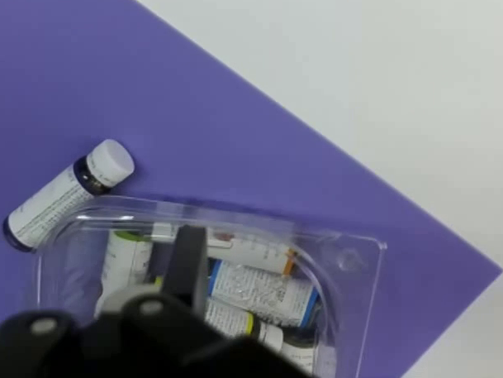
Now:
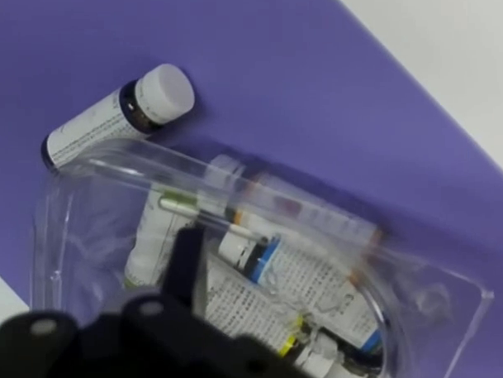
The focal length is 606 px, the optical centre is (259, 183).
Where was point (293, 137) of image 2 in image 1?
[216, 178]
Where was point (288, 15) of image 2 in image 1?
[198, 88]
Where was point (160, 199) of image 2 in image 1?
[122, 241]
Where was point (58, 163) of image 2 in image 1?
[23, 238]
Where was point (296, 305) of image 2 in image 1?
[246, 304]
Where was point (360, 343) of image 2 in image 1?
[299, 321]
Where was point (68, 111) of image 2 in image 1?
[18, 196]
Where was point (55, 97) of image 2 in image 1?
[4, 186]
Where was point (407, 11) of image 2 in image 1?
[284, 73]
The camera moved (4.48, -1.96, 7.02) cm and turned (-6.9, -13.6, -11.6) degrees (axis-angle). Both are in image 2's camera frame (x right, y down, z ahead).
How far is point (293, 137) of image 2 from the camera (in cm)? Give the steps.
In image 1: (216, 178)
Lens distortion: small
Corrected for the turn = (216, 178) rotated by (6.9, 13.6, 11.6) degrees = (370, 110)
Parallax in x = 370 - 293 = 77 px
Pixels from centre = 370 - 259 = 111 px
Depth = (focal length * move right - pixels from centre * move ahead) / parallax = (606 * 4.48 - 111 * 7.02) / 77 = (2714.88 - 779.22) / 77 = 1935.66 / 77 = 25.1 cm
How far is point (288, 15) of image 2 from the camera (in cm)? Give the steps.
In image 1: (198, 88)
Lens distortion: small
Corrected for the turn = (198, 88) rotated by (6.9, 13.6, 11.6) degrees = (371, 15)
Parallax in x = 371 - 288 = 83 px
Pixels from centre = 371 - 259 = 112 px
Depth = (focal length * move right - pixels from centre * move ahead) / parallax = (606 * 4.48 - 112 * 7.02) / 83 = (2714.88 - 786.24) / 83 = 1928.64 / 83 = 23.2 cm
